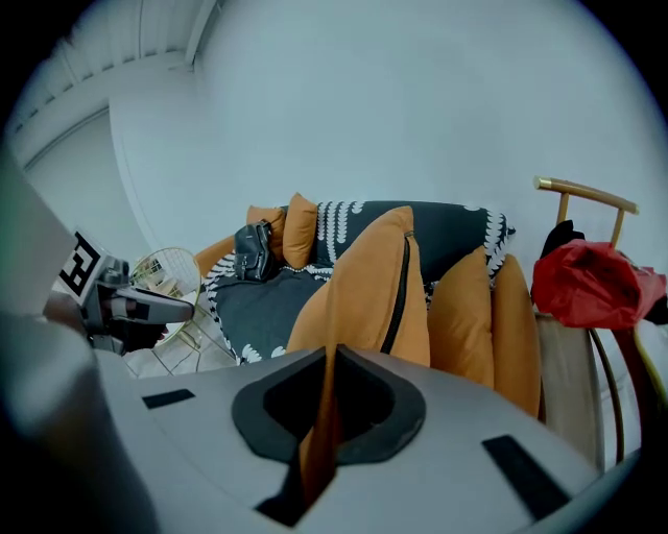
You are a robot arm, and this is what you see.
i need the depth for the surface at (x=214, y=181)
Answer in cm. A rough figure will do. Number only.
115

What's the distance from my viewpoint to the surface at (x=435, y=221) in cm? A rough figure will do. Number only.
42

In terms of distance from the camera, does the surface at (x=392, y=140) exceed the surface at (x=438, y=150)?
Yep.

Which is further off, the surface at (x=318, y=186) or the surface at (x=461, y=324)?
surface at (x=318, y=186)

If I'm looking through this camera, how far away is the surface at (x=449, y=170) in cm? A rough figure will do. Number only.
36

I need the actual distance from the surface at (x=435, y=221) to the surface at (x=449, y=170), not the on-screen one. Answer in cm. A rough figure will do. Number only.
16

